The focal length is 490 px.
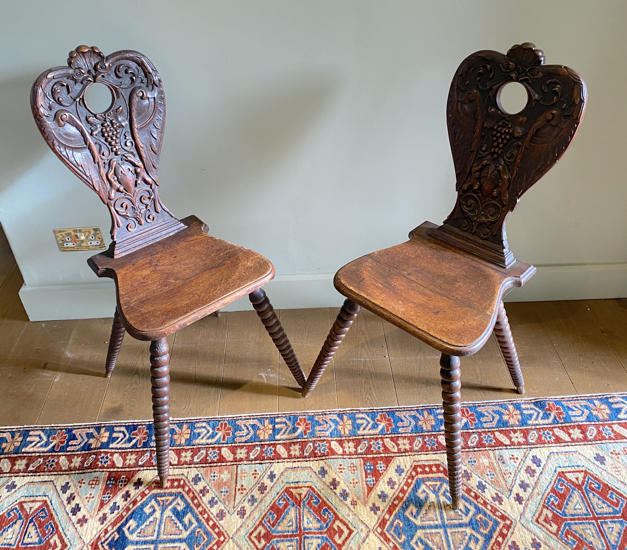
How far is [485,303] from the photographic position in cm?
119

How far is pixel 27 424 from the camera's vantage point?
1498 mm

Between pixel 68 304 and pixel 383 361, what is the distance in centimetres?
120

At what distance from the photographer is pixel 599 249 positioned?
183cm

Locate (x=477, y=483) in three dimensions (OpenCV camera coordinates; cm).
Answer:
(45, 57, 133)

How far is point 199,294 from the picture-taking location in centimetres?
122

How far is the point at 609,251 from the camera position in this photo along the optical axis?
1834mm

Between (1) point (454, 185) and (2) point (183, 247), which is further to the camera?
(1) point (454, 185)

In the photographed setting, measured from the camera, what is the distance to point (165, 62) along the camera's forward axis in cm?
140

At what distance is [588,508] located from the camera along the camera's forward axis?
126 cm

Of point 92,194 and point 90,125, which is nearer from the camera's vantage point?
point 90,125

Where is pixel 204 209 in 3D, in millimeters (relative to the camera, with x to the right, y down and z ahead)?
(-374, -224, 1673)

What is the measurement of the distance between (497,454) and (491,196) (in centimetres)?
73

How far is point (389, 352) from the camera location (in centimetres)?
173

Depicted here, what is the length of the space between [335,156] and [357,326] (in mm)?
648

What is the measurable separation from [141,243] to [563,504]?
4.43ft

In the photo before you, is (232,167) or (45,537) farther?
(232,167)

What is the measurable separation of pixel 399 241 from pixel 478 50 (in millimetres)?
670

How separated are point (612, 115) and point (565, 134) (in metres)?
0.56

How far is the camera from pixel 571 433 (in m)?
1.44

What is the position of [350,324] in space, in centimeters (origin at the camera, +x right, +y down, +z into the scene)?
(10, 14, 134)
